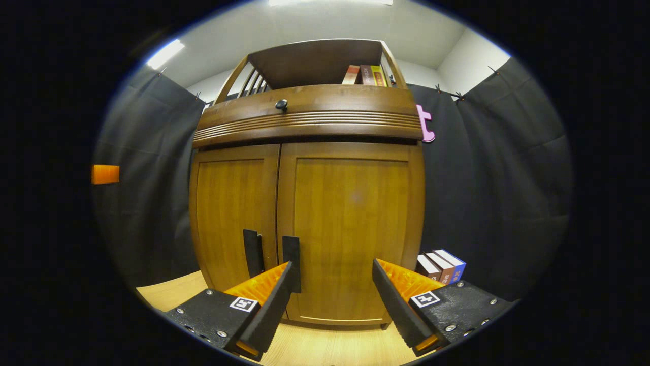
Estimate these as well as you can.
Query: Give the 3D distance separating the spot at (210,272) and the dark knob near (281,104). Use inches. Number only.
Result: 20.9
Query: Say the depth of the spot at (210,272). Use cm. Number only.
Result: 31.5
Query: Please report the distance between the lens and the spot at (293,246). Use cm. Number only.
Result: 27.6
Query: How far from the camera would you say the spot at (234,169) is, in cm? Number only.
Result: 32.1
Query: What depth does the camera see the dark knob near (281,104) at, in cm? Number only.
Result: 28.4
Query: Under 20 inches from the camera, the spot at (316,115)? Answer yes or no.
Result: Yes.
